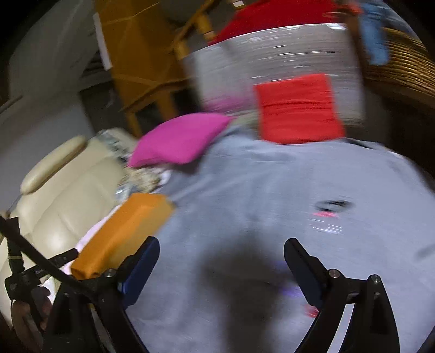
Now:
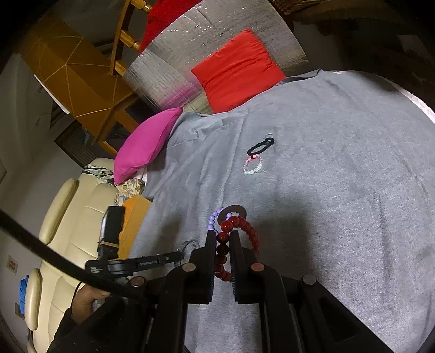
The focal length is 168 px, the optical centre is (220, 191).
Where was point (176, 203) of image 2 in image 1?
[216, 227]
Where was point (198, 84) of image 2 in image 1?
[254, 103]
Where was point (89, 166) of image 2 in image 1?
[105, 132]
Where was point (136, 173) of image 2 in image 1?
[157, 165]
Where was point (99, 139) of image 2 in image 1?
[128, 110]
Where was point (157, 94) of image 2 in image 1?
[209, 93]
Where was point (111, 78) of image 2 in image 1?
[166, 55]
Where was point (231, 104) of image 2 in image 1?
[286, 139]
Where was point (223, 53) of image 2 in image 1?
[294, 85]
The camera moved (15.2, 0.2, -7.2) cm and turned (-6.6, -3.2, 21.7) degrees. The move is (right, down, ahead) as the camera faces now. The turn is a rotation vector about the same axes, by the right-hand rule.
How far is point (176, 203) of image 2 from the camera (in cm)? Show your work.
In image 1: (216, 227)
Lens distortion: small
Without the rotation = (216, 227) rotated by (6.6, 3.2, -21.7) degrees = (235, 205)
Parallax in x = 235 − 176 = 59 px
Pixels from centre = 235 − 220 = 15 px
Depth = (focal length × move right − pixels from centre × move ahead) / parallax = (168 × 15.2 − 15 × (-7.2)) / 59 = (2553.6 − (-108)) / 59 = 2661.6 / 59 = 45.1 cm
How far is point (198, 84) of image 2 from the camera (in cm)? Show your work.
In image 1: (254, 103)
Lens distortion: too large to triangulate
Depth ≈ 86.1 cm
